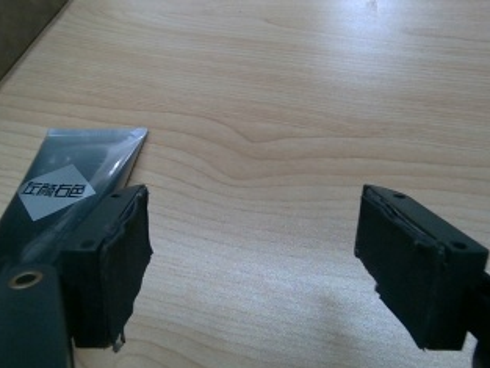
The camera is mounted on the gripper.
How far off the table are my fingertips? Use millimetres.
approx. 47 millimeters
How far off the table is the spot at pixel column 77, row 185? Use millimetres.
approx. 20 millimeters
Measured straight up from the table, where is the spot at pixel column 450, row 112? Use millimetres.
approx. 0 millimeters
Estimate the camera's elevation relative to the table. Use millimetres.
approx. 147 millimeters
